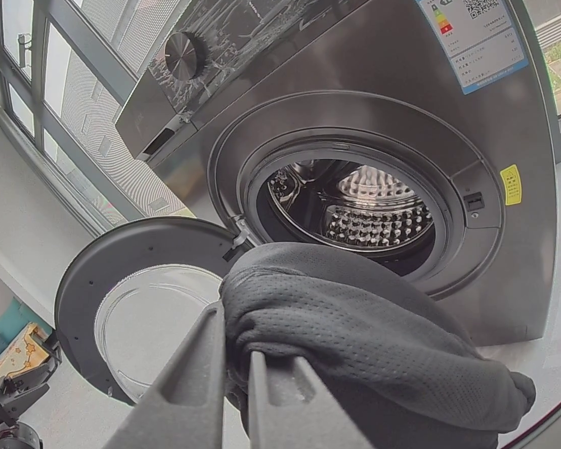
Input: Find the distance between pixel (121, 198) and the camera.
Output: The estimated depth of pixel (121, 198) from the camera is 236.3 cm.
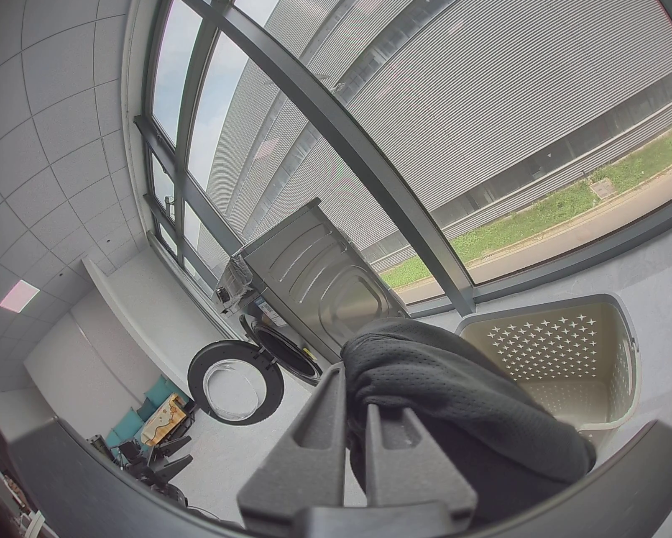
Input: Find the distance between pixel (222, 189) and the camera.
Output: The estimated depth of pixel (222, 189) from the camera is 160.0 cm.
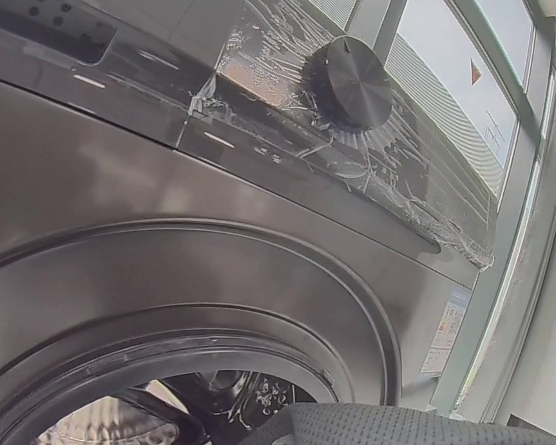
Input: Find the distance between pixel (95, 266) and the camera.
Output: The estimated depth of pixel (95, 266) from the camera is 14.8 cm.
